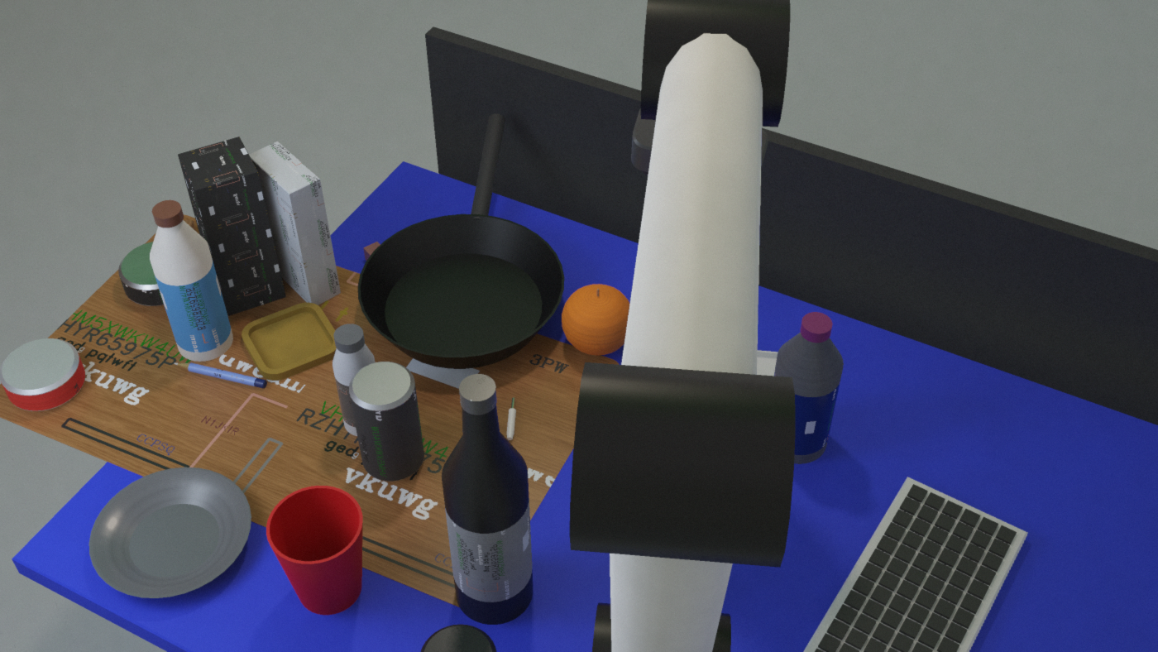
Seen from the camera, the cup located at (318, 537) lies at a depth of 1.29 m.
Of the bottle located at (811, 383) and the pan located at (463, 281), the one with the larger depth is the pan.
Looking at the spot at (689, 217) and the spot at (523, 442), what sits nearer the lens is the spot at (689, 217).
